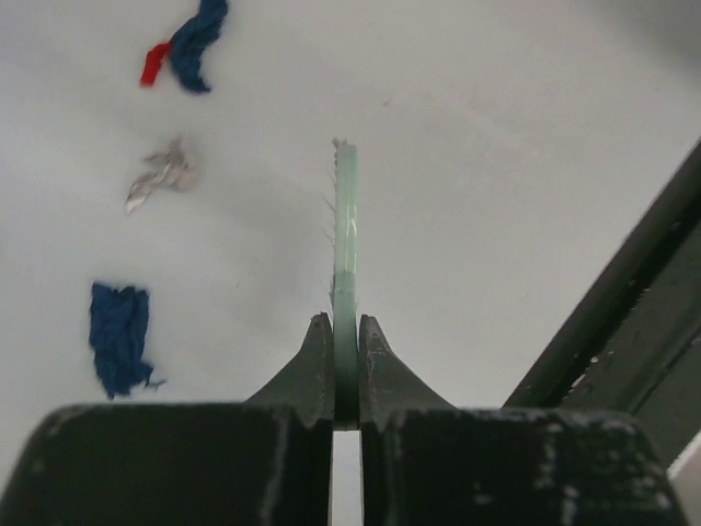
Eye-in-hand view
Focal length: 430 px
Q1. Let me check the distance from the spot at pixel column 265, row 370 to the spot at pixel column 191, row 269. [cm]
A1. My estimate is 12.2 cm.

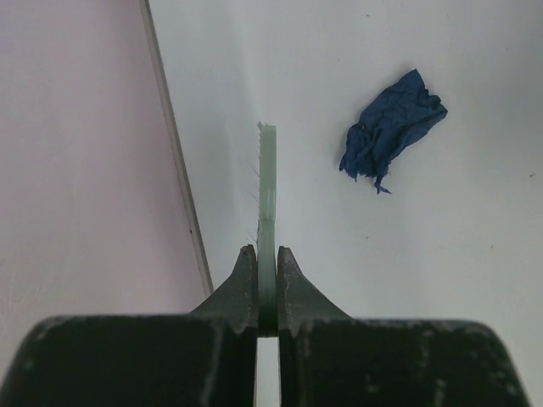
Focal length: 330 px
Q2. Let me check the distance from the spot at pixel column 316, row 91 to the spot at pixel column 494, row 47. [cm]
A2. My estimate is 16.2 cm.

